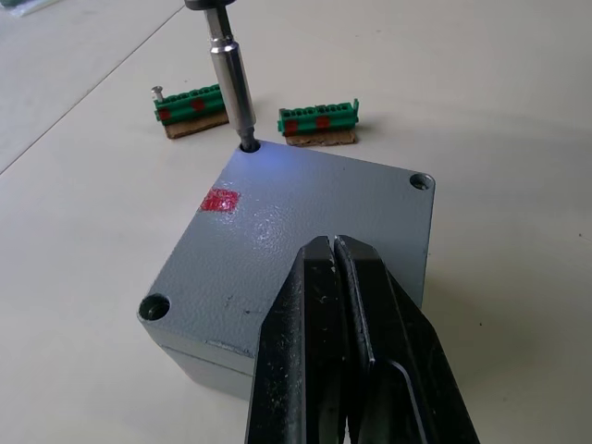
ok so the surface at (204, 122) and the surface at (102, 53), which one is further away from the camera in this shot
Use a full sentence. -> Of the surface at (204, 122) and the surface at (102, 53), the more remote from the camera is the surface at (102, 53).
Please tell me the depth of the surface at (426, 337) as seen from the camera. Use a full sentence. -> The distance between the lens and the surface at (426, 337) is 0.064 metres.
Can you tell how far the surface at (246, 265) is from the camera? Use a full sentence. -> The distance from the camera to the surface at (246, 265) comes out to 0.106 metres.
Please tell me the depth of the surface at (339, 240) as seen from the camera. Use a full sentence. -> The depth at the surface at (339, 240) is 0.099 metres.
